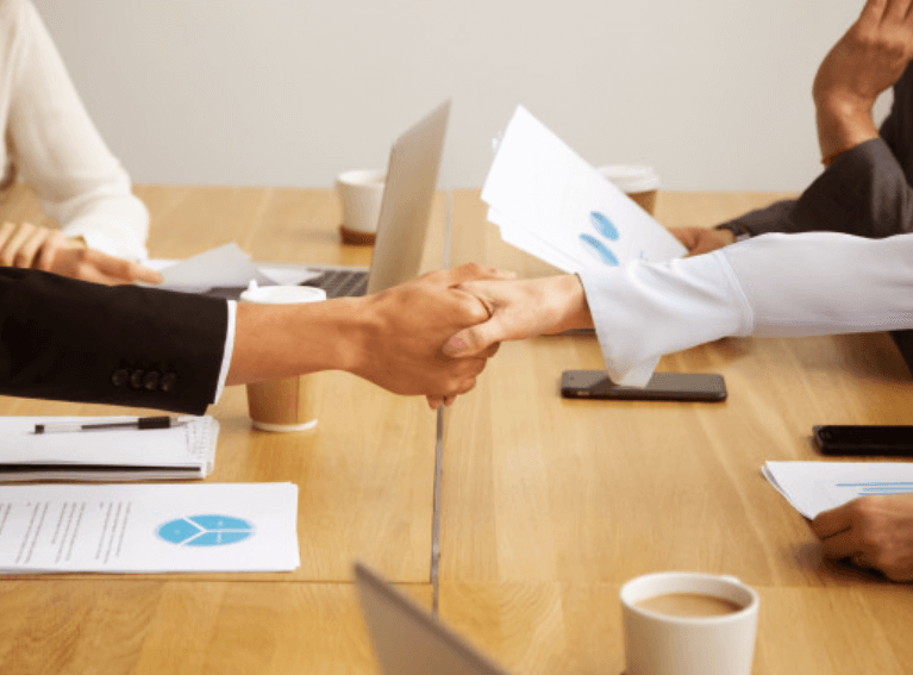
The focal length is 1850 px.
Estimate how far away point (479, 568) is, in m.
1.429
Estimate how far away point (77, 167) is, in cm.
245.3
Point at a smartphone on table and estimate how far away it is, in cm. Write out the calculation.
Pixel: (644, 393)
Endpoints: (561, 386), (725, 388)
Span in pixels = √((725 − 561)² + (388 − 386)²) = 164 px
Real span ≈ 15.8 cm
Depth = focal length × real span / span in pixels = 1850 × 15.8 / 164 = 178.2 cm
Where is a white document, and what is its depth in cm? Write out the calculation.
Pixel: (568, 204)
Endpoints: (496, 154), (670, 258)
Span in pixels = √((670 − 496)² + (258 − 154)²) = 203 px
Real span ≈ 21.5 cm
Depth = focal length × real span / span in pixels = 1850 × 21.5 / 203 = 195.9 cm
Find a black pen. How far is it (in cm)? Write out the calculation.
Pixel: (114, 424)
Endpoints: (35, 429), (195, 418)
Span in pixels = √((195 − 35)² + (429 − 418)²) = 160 px
Real span ≈ 14.4 cm
Depth = focal length × real span / span in pixels = 1850 × 14.4 / 160 = 166.5 cm
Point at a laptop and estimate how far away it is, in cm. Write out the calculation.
Pixel: (396, 213)
Endpoints: (358, 294), (449, 101)
Span in pixels = √((449 − 358)² + (294 − 101)²) = 213 px
Real span ≈ 23.0 cm
Depth = focal length × real span / span in pixels = 1850 × 23.0 / 213 = 199.8 cm
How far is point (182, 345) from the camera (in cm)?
158.4
